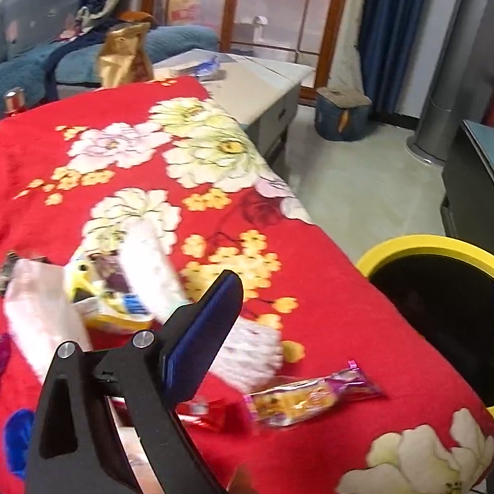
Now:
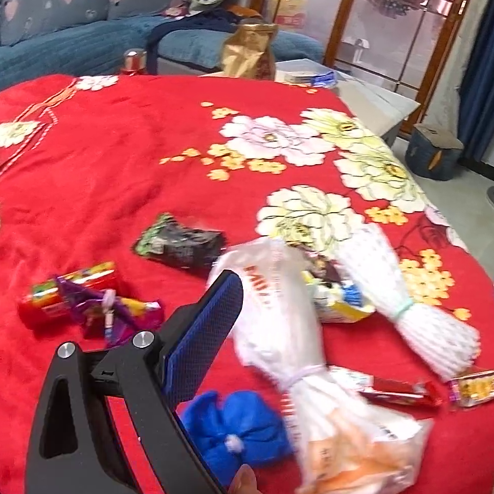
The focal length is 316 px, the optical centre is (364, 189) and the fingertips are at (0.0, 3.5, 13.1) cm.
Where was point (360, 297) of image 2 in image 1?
[141, 304]
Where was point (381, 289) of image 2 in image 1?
[147, 294]
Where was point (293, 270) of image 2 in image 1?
[54, 287]
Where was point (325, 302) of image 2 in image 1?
[96, 316]
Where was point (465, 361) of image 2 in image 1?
[261, 372]
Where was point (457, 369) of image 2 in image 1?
[252, 383]
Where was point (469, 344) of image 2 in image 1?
[259, 351]
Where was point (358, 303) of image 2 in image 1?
[142, 311]
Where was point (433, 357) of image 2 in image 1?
[219, 370]
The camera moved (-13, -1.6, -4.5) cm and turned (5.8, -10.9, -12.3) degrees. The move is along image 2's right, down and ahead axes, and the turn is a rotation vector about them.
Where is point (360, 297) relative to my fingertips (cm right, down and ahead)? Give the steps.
In image 1: (141, 304)
Lens distortion: too large to triangulate
Depth by eye: about 22.8 cm
Right of the camera: about -0.4 cm
Down from the camera: about 8.1 cm
Offset = (right, down, depth) - fingertips = (-0.4, 8.1, 22.8) - (0.0, 3.5, 13.1) = (-0.4, 4.6, 9.7) cm
Between the fingers? no
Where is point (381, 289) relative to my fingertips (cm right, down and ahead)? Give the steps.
In image 1: (147, 294)
Lens distortion: too large to triangulate
Depth by eye: about 21.9 cm
Right of the camera: about 1.2 cm
Down from the camera: about 7.2 cm
Offset = (right, down, depth) - fingertips = (1.2, 7.2, 21.9) - (0.0, 3.5, 13.1) = (1.2, 3.7, 8.8) cm
Between the fingers? no
